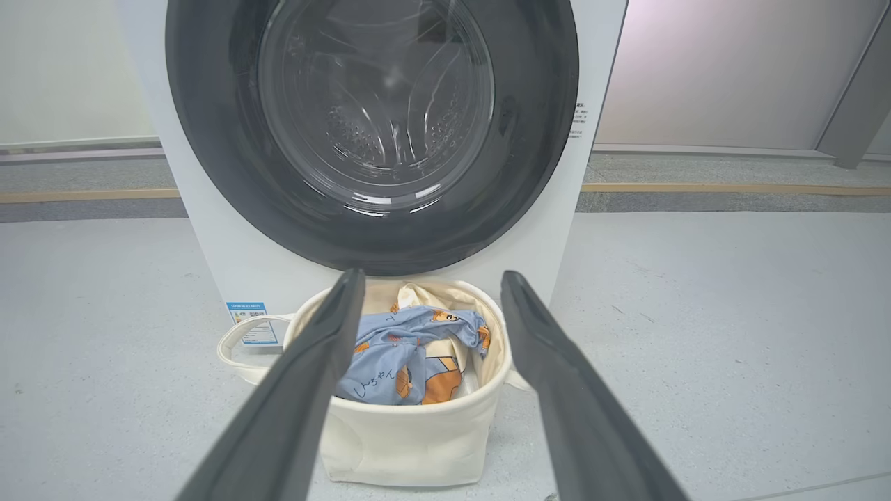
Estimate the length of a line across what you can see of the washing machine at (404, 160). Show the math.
Actual size: about 59.7 cm
Endpoints: (168, 160), (587, 160)
Size in pixels = 587 - 168 = 419 px
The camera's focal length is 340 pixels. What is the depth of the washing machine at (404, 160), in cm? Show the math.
Depth = focal length * actual size / size in pixels = 340 * 59.7 / 419 = 48.4 cm
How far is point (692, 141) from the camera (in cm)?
152.8
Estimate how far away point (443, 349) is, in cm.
53.0
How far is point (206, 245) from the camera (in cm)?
54.7
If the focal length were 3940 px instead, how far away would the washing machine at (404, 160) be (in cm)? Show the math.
Depth = focal length * actual size / size in pixels = 3940 * 59.7 / 419 = 561.4 cm
